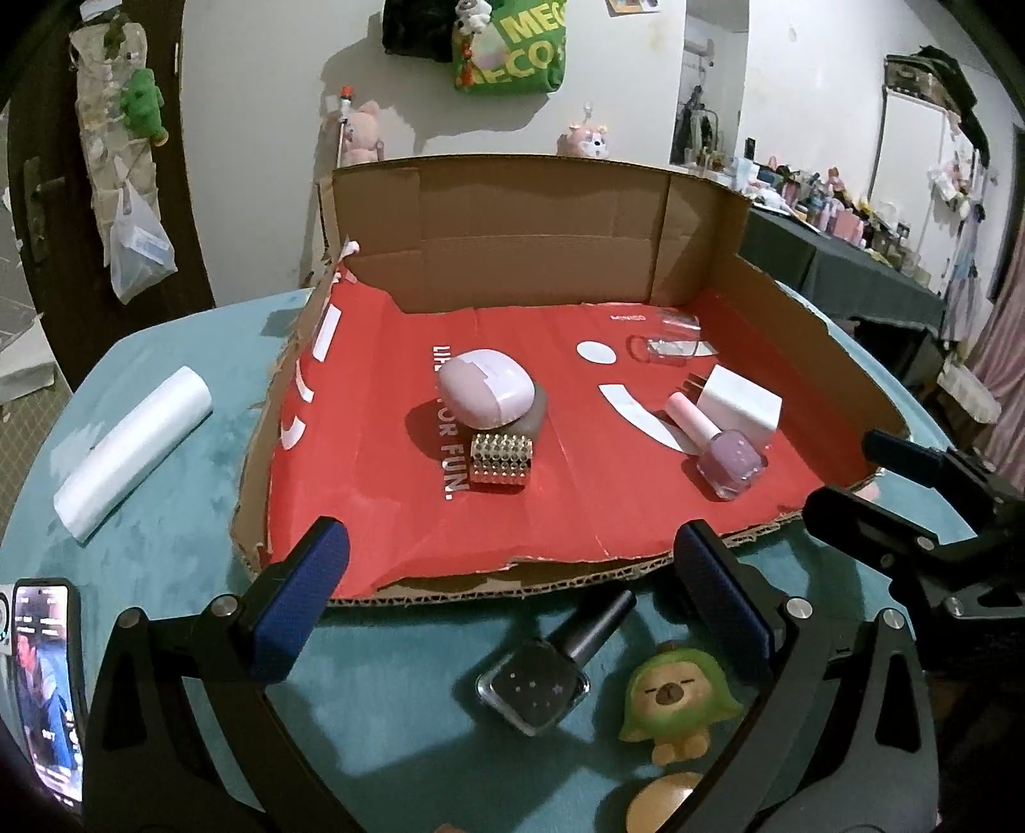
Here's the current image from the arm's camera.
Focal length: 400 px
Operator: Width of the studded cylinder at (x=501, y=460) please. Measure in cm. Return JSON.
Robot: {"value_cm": 3.1}
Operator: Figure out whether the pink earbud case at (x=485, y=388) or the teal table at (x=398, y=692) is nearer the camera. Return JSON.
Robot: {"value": "teal table"}
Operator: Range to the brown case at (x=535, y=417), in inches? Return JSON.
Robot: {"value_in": 8.5}
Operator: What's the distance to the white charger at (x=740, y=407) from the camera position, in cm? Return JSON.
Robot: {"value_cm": 22.4}
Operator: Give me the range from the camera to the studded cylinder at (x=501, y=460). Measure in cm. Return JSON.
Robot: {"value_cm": 19.3}
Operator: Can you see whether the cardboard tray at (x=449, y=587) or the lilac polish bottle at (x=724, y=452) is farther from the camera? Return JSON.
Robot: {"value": "lilac polish bottle"}
